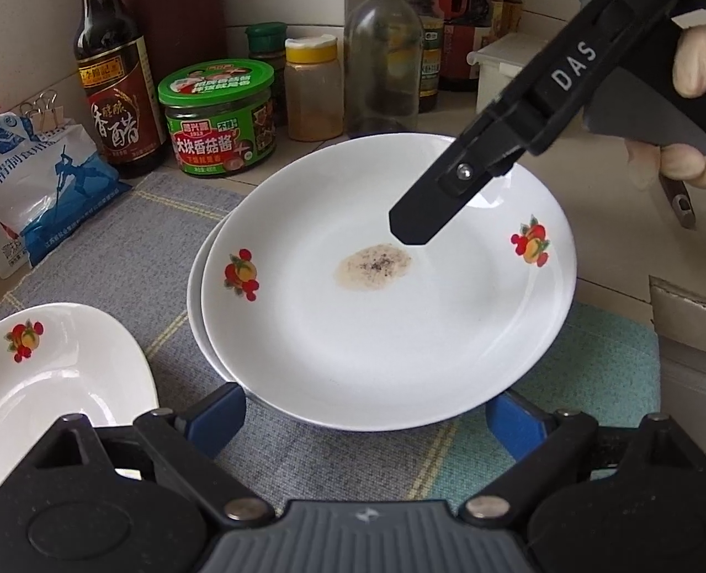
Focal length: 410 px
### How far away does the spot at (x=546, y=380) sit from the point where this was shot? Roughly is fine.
0.19 metres

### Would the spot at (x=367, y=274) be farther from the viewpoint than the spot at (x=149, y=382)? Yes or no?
yes

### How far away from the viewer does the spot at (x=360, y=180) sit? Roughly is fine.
0.23 metres

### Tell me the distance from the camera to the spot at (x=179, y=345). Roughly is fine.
0.21 metres

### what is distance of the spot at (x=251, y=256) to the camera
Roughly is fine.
0.20 metres

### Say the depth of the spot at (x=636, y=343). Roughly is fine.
0.20 metres

